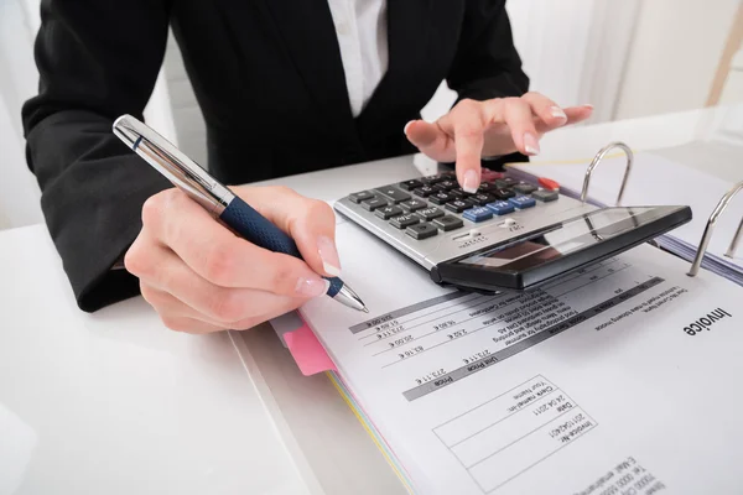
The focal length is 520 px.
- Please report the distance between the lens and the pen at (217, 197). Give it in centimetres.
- around 21.3 cm
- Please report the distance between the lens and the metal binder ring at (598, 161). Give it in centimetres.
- around 34.0 cm
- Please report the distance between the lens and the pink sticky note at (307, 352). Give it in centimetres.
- around 22.5 cm
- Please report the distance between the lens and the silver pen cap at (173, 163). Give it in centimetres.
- around 20.6 cm
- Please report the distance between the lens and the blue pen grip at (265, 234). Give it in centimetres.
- around 21.7 cm
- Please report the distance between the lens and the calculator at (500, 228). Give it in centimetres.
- around 29.2 cm
